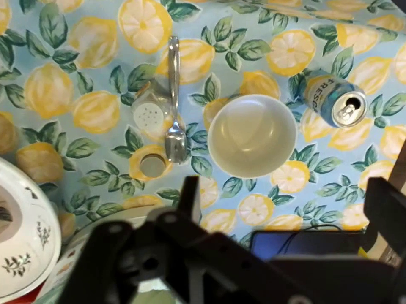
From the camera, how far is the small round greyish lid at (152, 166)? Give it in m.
0.554
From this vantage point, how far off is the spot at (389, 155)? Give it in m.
0.596
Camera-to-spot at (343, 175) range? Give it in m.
0.608
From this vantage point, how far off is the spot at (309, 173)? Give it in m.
0.600
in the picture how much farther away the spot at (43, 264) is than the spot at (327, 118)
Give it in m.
0.135
